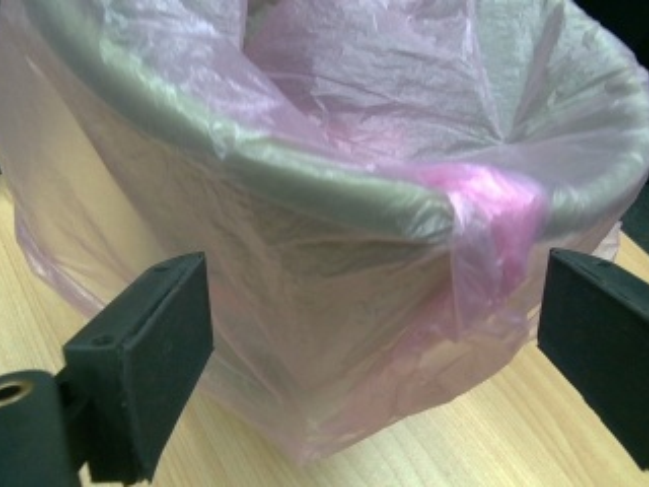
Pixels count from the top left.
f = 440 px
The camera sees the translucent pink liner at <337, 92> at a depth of 18.7 cm.
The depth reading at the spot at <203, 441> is 23.6 cm.
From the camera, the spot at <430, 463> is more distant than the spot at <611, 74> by 9.1 cm.
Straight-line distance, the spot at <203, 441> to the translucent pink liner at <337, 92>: 18.9 cm.
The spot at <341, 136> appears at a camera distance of 18.6 cm.
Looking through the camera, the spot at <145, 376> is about 6.6 cm away.
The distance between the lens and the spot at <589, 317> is 7.8 cm.
